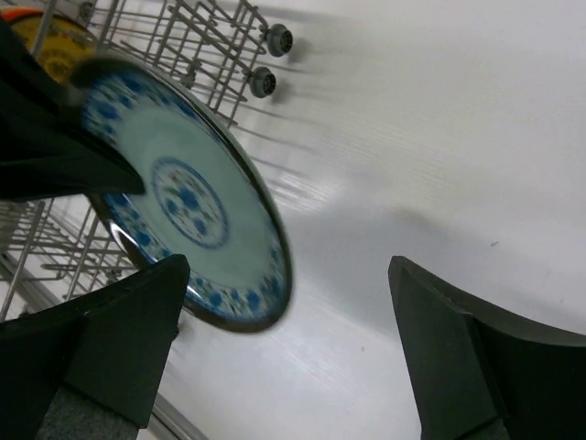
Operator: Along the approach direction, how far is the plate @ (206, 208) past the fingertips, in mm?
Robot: 38 mm or so.
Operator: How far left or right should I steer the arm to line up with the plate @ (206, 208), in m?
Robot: It comes to 0.042 m left.
